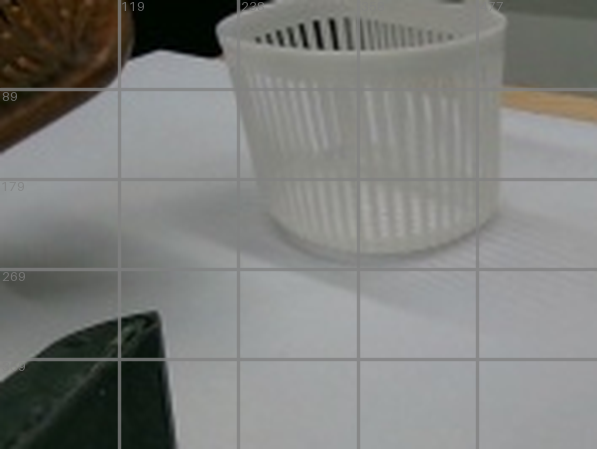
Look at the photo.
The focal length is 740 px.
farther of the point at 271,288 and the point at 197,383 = The point at 271,288
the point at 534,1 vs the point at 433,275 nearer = The point at 433,275
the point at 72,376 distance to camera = 8cm
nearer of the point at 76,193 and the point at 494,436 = The point at 494,436
